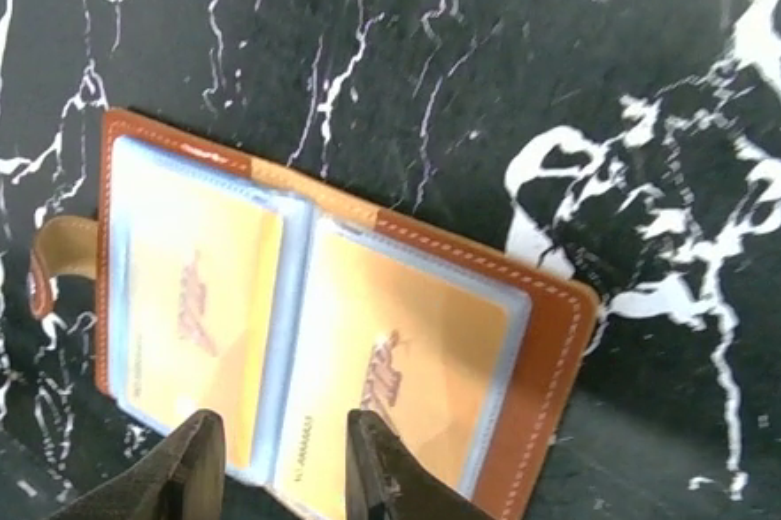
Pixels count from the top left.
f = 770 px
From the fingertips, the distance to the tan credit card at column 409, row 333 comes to 6 centimetres.
